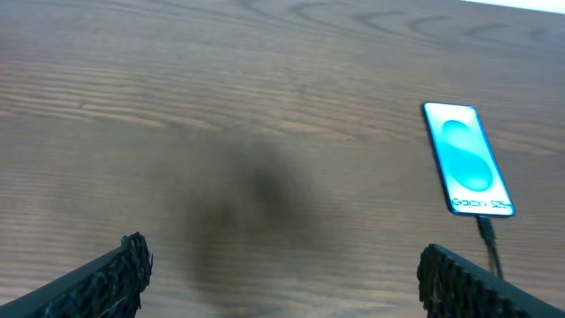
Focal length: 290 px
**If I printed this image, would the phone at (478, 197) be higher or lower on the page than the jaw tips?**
Higher.

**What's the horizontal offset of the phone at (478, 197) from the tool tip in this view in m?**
0.218 m to the right.

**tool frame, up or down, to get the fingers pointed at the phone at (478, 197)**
Down.

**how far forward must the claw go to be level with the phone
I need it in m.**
Around 0.199 m.

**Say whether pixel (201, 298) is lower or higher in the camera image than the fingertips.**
Lower.

